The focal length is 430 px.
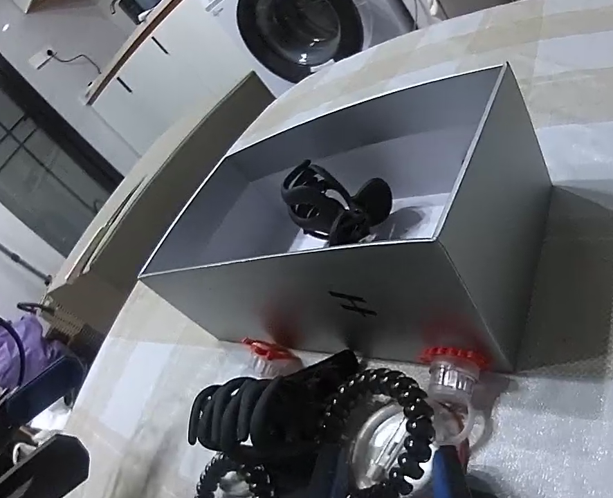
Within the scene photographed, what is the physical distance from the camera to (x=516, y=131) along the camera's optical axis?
0.138 metres

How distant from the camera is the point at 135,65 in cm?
186.8

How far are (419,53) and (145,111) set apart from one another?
2.052 metres

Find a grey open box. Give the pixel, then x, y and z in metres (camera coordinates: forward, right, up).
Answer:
(310, 281), at (0.138, 0.001, -0.011)

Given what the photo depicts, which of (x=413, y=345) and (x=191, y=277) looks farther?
(x=191, y=277)

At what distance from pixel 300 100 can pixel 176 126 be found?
37.8 cm

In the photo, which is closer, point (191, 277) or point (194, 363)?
point (191, 277)

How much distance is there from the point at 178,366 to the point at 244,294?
12.8 cm

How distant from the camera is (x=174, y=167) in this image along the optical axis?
1.906ft

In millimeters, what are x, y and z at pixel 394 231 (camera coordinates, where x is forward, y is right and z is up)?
(210, 43, 9)

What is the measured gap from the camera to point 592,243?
0.138 meters

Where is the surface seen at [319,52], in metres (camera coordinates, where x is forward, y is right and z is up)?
(1.390, 0.016, 0.696)

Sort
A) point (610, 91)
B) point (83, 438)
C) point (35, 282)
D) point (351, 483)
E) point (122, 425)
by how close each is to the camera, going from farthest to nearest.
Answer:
point (35, 282)
point (83, 438)
point (122, 425)
point (610, 91)
point (351, 483)

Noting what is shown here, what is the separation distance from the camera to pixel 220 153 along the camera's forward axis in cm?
63.2

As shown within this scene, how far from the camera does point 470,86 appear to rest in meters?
0.156

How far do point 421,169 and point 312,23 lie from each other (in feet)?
4.674

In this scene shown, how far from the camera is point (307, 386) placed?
14.8cm

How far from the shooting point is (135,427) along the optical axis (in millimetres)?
260
